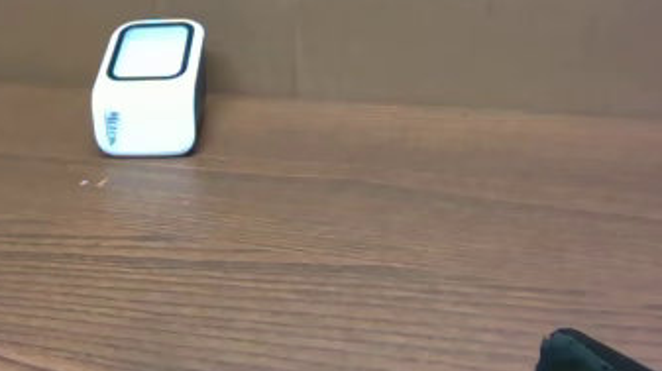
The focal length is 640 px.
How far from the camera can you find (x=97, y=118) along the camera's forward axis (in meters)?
0.52

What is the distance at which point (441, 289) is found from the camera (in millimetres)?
400

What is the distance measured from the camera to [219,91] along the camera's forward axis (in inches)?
26.35

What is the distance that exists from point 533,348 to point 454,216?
0.12m

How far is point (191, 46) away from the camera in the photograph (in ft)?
1.83

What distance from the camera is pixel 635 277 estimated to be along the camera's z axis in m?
0.41

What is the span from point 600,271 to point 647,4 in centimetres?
25.8

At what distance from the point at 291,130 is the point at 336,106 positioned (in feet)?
0.21

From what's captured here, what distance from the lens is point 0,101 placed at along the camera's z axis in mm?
653

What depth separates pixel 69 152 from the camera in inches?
21.71

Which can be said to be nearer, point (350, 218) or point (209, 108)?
point (350, 218)

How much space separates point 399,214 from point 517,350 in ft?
0.45

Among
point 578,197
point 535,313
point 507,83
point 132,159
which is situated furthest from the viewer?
point 507,83

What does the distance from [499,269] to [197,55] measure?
305mm

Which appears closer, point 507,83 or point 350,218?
point 350,218

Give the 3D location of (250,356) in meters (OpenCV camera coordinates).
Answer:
(-0.045, 0.091, 0.350)

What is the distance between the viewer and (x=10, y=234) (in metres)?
0.44

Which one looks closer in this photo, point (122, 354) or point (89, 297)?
point (122, 354)

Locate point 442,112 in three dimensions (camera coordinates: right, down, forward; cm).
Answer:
(10.2, -6.9, 61.7)

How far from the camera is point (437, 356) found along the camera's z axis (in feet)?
1.17

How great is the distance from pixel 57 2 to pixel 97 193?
28.9cm

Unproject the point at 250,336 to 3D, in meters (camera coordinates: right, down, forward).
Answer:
(-0.046, 0.084, 0.362)

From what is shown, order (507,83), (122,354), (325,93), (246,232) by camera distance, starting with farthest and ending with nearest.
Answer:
(325,93) > (507,83) > (246,232) > (122,354)
